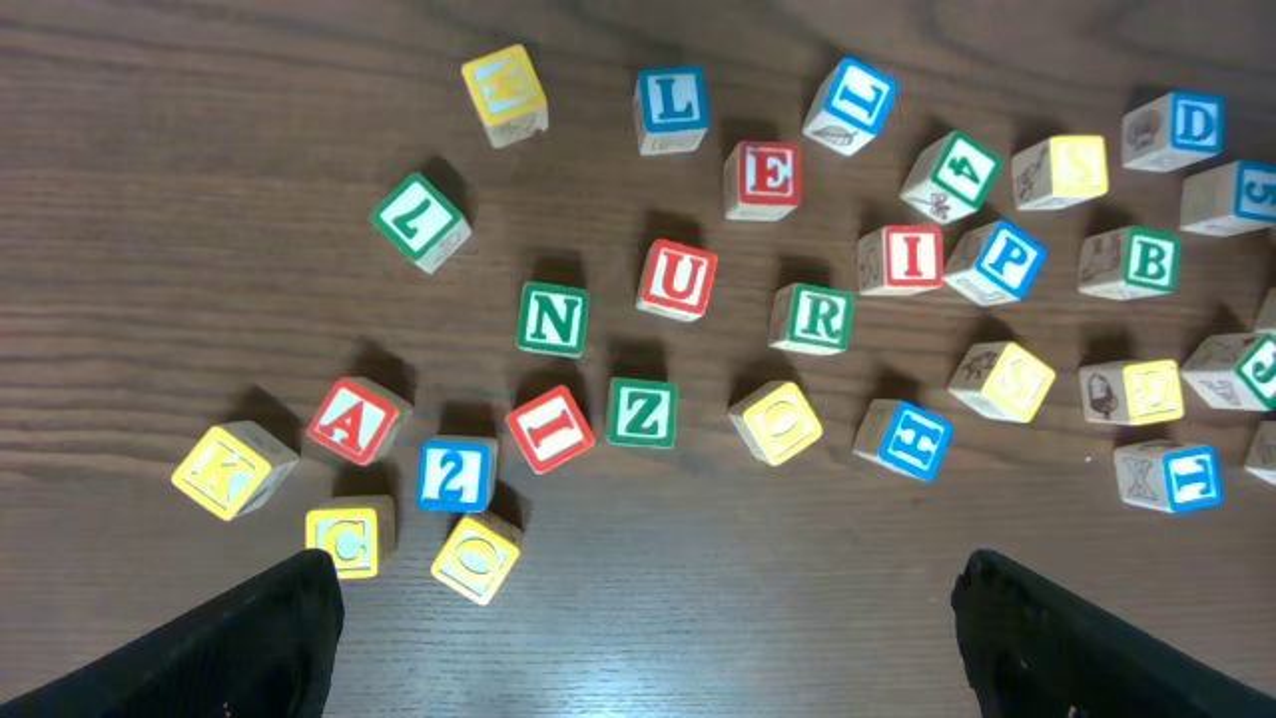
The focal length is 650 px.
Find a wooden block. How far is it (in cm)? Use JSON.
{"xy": [848, 112], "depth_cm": 30.9}
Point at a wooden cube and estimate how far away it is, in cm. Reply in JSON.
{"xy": [772, 415], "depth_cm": 30.0}
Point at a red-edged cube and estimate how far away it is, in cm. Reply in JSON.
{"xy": [547, 421], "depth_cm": 28.8}
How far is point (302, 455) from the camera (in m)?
0.304
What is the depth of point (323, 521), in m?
0.276
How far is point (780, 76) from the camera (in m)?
0.337
